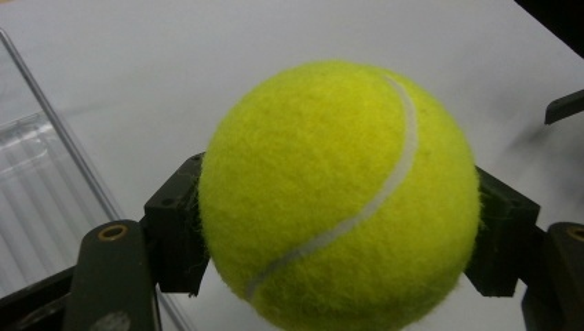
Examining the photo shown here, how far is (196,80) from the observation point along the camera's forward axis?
10.05 inches

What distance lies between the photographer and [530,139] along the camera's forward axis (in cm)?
33.0

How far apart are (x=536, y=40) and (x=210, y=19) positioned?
0.43 meters

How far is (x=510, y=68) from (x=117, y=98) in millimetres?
437

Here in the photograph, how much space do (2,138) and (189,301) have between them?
16.8cm

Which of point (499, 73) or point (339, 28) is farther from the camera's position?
point (499, 73)

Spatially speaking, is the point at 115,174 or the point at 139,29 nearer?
the point at 115,174

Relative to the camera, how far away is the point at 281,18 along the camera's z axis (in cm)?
30.7

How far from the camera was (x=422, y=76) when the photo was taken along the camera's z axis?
327mm

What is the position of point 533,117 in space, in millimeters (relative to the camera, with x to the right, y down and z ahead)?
(282, -56, 346)

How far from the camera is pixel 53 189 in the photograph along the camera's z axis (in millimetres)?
198

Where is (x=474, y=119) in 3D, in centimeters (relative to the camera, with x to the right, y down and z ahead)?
(19.7, -5.0, 32.1)

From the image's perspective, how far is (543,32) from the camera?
1.375 feet

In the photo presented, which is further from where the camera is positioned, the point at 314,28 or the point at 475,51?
the point at 475,51

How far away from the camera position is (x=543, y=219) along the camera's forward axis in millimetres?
289

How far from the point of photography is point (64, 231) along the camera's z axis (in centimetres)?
19.0

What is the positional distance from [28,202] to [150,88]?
0.11 m
